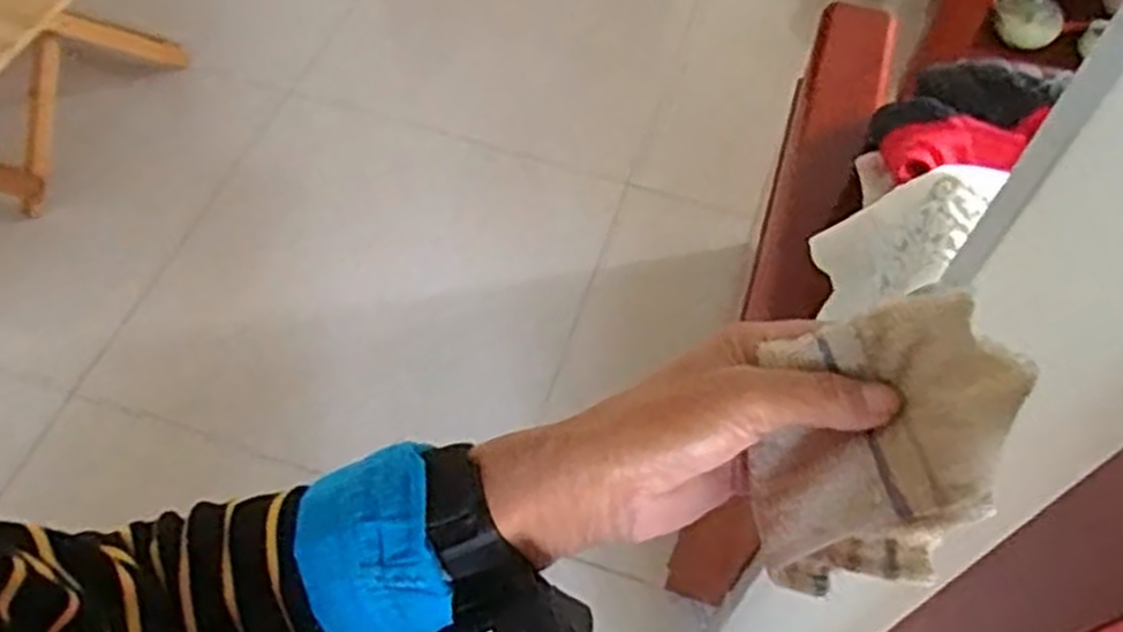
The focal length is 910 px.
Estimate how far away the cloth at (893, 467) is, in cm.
34.8
